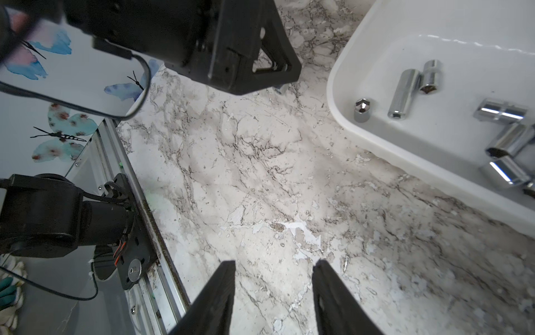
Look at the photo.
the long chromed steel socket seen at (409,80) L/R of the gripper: Right
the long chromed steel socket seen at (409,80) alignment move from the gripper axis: 0.14 meters to the right, 0.07 meters up
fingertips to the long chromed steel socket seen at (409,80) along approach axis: 0.15 meters
